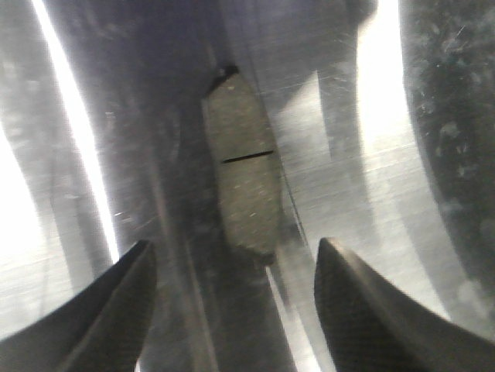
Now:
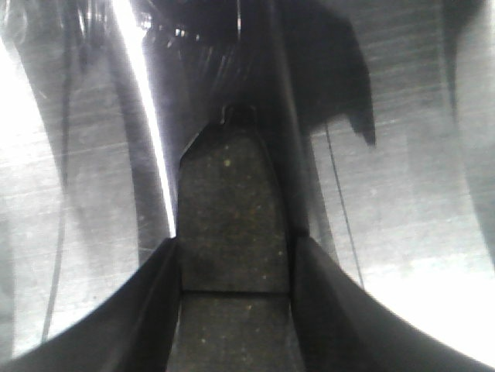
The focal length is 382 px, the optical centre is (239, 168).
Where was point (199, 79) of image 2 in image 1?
[222, 56]
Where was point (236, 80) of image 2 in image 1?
[241, 56]
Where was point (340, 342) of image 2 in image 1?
on the gripper
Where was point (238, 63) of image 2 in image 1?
[242, 48]
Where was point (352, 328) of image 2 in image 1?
on the gripper
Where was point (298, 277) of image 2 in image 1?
on the gripper
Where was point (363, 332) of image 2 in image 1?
on the gripper
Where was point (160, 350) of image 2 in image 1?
on the gripper
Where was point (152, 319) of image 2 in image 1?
on the gripper
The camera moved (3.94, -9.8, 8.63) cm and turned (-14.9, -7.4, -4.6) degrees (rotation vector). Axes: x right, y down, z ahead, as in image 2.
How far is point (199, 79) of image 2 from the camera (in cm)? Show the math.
In image 1: (222, 56)
Lens distortion: small
Corrected for the turn = (222, 56) rotated by (14.9, 7.4, 4.6) degrees = (287, -64)
Parallax in y = -64 - 79 = -143 px
Pixels from centre = -64 - 168 = -232 px
Depth = (focal length × move down - pixels from centre × move ahead) / parallax = (382 × (-9.8) - (-232) × 8.63) / (-143) = (-3743.6 - (-2002.16)) / (-143) = -1741.44 / (-143) = 12.2 cm
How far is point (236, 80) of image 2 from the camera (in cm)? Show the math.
In image 1: (241, 56)
Lens distortion: small
Corrected for the turn = (241, 56) rotated by (14.9, 7.4, 4.6) degrees = (309, -63)
Parallax in y = -63 - 80 = -143 px
Pixels from centre = -63 - 168 = -231 px
Depth = (focal length × move down - pixels from centre × move ahead) / parallax = (382 × (-9.8) - (-231) × 8.63) / (-143) = (-3743.6 - (-1993.53)) / (-143) = -1750.07 / (-143) = 12.2 cm
